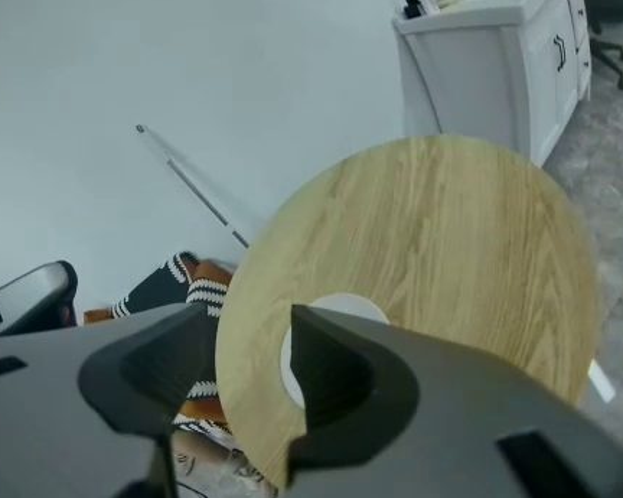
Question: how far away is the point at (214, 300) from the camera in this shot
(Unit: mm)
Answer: 837 mm

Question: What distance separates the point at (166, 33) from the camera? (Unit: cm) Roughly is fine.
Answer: 36 cm

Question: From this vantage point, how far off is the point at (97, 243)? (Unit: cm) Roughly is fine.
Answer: 73 cm

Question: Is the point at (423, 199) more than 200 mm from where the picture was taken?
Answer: Yes

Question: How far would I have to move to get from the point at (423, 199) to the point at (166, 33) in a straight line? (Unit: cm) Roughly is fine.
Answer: 82 cm

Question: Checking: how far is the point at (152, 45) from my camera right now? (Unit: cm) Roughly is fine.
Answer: 37 cm

